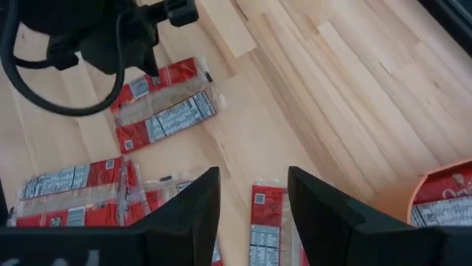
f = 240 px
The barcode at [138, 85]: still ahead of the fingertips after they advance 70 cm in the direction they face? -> no
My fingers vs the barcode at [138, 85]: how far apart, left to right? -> left 166 mm
